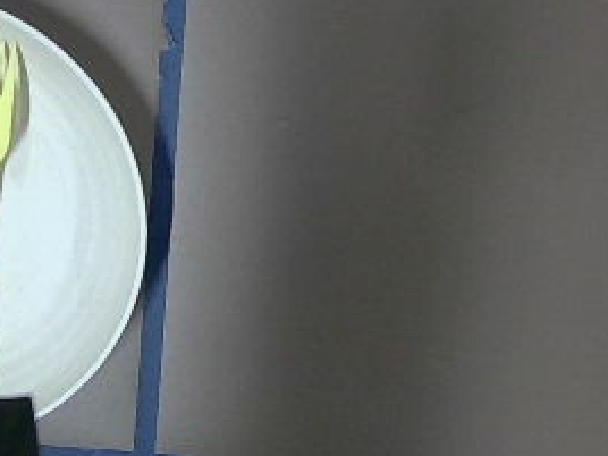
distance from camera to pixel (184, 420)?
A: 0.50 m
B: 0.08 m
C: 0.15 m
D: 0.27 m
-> A
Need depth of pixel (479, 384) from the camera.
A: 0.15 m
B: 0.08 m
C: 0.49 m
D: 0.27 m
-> C
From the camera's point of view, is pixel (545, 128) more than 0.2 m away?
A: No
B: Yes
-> B
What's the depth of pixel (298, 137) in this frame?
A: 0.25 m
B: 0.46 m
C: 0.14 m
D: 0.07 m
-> B
